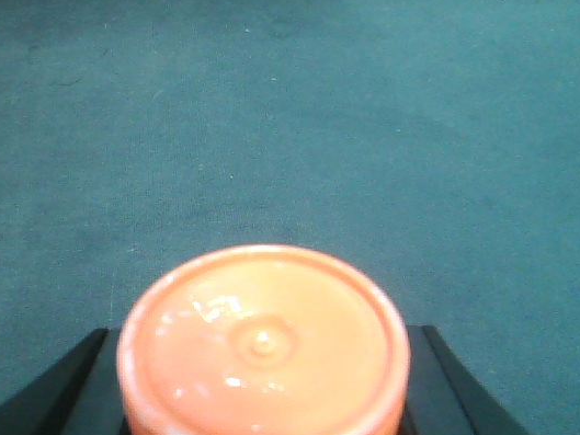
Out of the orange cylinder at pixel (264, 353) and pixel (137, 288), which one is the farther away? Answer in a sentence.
Of the orange cylinder at pixel (264, 353) and pixel (137, 288), the more remote from the camera is pixel (137, 288).
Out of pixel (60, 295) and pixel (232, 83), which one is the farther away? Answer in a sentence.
Of pixel (60, 295) and pixel (232, 83), the more remote from the camera is pixel (232, 83).
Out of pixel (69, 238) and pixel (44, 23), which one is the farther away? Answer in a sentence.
Of pixel (69, 238) and pixel (44, 23), the more remote from the camera is pixel (44, 23).
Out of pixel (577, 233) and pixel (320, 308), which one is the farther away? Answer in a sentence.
Of pixel (577, 233) and pixel (320, 308), the more remote from the camera is pixel (577, 233).
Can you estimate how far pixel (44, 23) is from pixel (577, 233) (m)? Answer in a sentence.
The straight-line distance between pixel (577, 233) and pixel (44, 23) is 0.709m.
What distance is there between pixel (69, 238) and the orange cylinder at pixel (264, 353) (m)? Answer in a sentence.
Between pixel (69, 238) and the orange cylinder at pixel (264, 353), the distance is 0.467m.
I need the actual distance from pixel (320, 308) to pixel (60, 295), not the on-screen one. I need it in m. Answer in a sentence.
The distance from pixel (320, 308) to pixel (60, 295) is 0.429m.
